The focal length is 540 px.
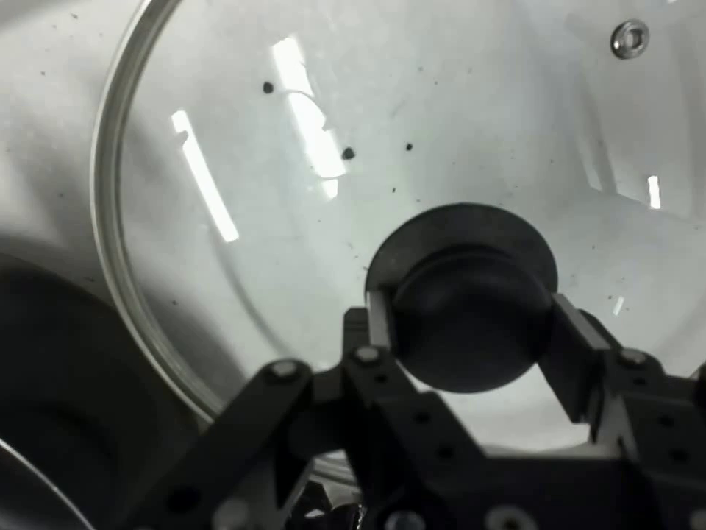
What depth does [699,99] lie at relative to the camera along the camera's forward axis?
0.227 meters

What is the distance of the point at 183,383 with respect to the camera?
22.1 centimetres

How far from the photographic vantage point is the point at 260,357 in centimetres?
30.4

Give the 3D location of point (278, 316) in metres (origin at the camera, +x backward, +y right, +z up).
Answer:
(-0.292, -0.040, -0.028)

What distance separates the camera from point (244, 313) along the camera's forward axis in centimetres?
29.3

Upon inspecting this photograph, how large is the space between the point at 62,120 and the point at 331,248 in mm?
141

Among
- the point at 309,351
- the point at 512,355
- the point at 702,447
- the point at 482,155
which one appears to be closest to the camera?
the point at 702,447

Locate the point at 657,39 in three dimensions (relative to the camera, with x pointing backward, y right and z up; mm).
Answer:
(-219, 125, 92)

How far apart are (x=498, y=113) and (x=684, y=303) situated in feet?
0.444

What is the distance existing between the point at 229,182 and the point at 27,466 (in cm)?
14.3

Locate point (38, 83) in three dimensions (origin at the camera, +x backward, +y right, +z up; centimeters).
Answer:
(-25.4, -14.5, 8.4)

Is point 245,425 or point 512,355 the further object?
point 512,355

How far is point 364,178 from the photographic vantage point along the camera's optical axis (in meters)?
0.255

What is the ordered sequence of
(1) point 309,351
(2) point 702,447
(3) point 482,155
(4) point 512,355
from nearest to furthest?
(2) point 702,447 < (4) point 512,355 < (3) point 482,155 < (1) point 309,351

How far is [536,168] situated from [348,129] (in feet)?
0.286

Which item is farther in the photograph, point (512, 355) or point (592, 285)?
point (592, 285)

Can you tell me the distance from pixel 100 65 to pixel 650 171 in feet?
0.830

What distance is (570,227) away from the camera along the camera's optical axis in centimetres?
25.4

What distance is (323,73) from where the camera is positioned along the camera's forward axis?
0.238m

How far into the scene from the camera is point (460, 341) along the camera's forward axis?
0.159 metres

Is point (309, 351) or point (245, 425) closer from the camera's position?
point (245, 425)

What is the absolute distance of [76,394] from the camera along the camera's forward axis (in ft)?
0.755

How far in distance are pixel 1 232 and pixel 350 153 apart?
7.47 inches
